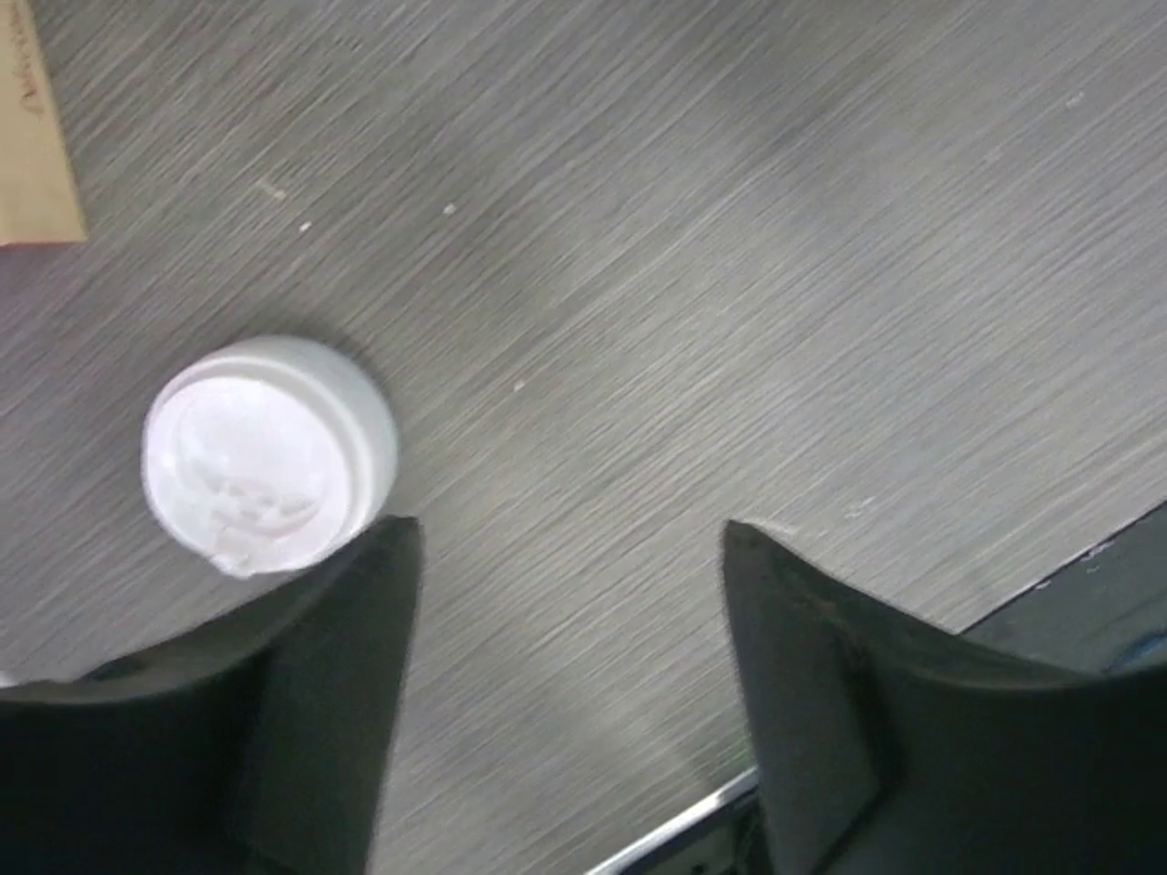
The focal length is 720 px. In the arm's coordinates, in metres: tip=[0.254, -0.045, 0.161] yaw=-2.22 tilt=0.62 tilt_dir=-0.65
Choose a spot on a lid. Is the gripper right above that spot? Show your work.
Lid: pixel (248, 474)
Where the gripper would land: (572, 394)
Offset right in the image ~ -0.121 m
Offset up in the image ~ -0.024 m
Image right, in the arm's axes = (cos(yaw), sin(yaw)) = (cos(-2.22), sin(-2.22)) = (-0.605, -0.797)
Image up, in the arm's axes = (-sin(yaw), cos(yaw)) = (0.797, -0.605)
Move = offset right * image right + offset up * image up = -0.121 * (-0.605, -0.797) + (-0.024) * (0.797, -0.605) = (0.054, 0.111) m
Goal = tip + move = (0.254, -0.045) + (0.054, 0.111) = (0.308, 0.066) m
Distance to move = sqrt(0.054**2 + 0.111**2) = 0.123 m
Lined up (within 0.02 m)? 0.123 >= 0.02, so no
